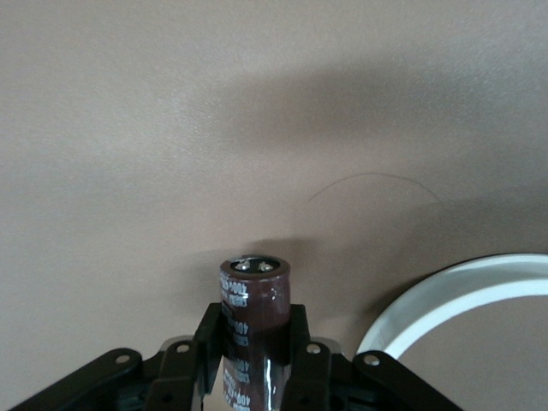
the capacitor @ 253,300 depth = 5 inches
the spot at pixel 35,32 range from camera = 6 inches
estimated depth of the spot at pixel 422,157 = 6 inches
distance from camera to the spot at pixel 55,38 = 6 inches
